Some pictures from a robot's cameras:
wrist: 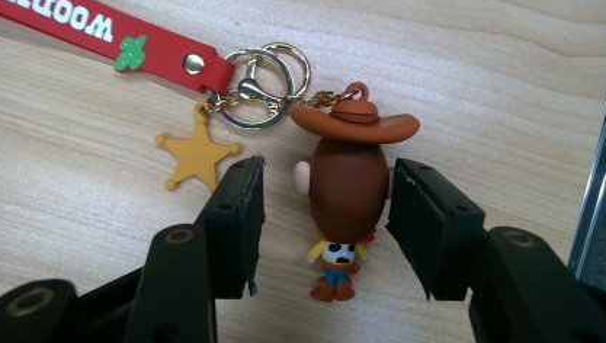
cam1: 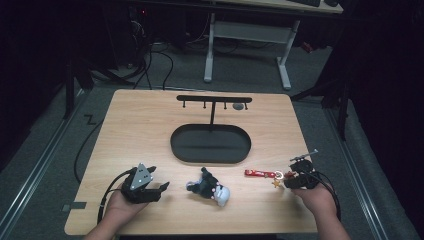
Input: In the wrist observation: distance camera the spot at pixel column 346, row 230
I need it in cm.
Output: The spot at pixel column 346, row 230 sits about 9.3 cm away.
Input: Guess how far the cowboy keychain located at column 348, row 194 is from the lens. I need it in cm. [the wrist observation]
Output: That's 9.4 cm.
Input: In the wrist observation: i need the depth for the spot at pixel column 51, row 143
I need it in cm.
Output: Close to 11.4 cm.
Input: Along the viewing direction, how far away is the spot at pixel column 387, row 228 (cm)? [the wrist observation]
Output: Around 11.8 cm.
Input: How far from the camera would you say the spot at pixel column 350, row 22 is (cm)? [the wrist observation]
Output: Looks like 12.2 cm.
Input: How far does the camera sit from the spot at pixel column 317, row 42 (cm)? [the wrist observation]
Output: 12.1 cm, roughly.
